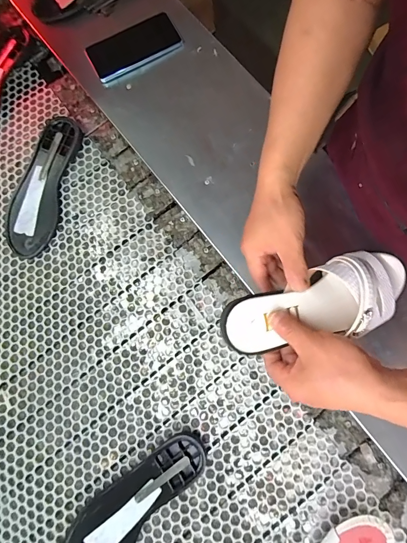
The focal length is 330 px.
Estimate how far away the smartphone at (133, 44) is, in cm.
57.9
